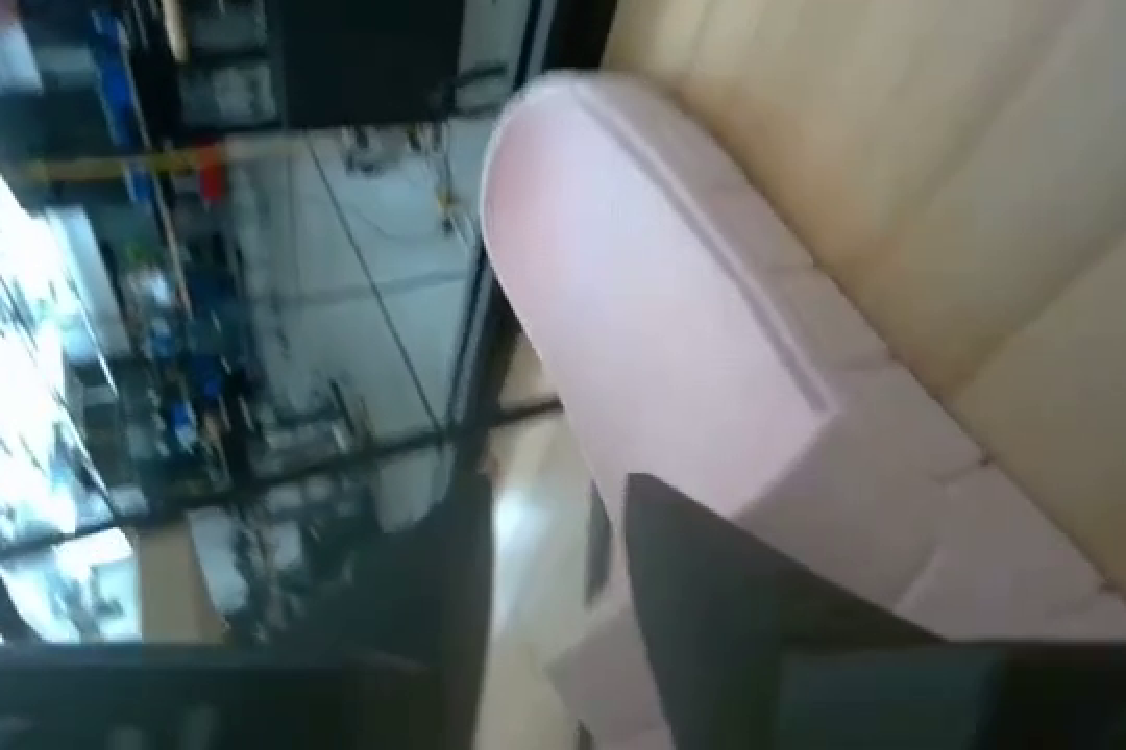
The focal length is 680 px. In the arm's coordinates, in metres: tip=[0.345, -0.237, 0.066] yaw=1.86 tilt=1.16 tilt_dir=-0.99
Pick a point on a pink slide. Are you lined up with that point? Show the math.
Pink slide: at (880, 492)
Going straight down, the gripper lands at: (889, 385)
Offset right in the image ≈ 0.019 m
Offset up in the image ≈ -0.002 m
Image right, in the arm's axes = (cos(yaw), sin(yaw)) = (cos(1.86), sin(1.86)) = (-0.285, 0.958)
Image up, in the arm's axes = (-sin(yaw), cos(yaw)) = (-0.958, -0.285)
Move = offset right · image right + offset up · image up = 0.019 · (-0.285, 0.958) + (-0.002) · (-0.958, -0.285) = (-0.003, 0.019) m
Goal = tip + move = (0.345, -0.237) + (-0.003, 0.019) = (0.342, -0.218) m
Distance to move = √((-0.003)² + 0.019²) = 0.019 m
Lined up (within 0.02 m)? 0.019 < 0.02, so yes
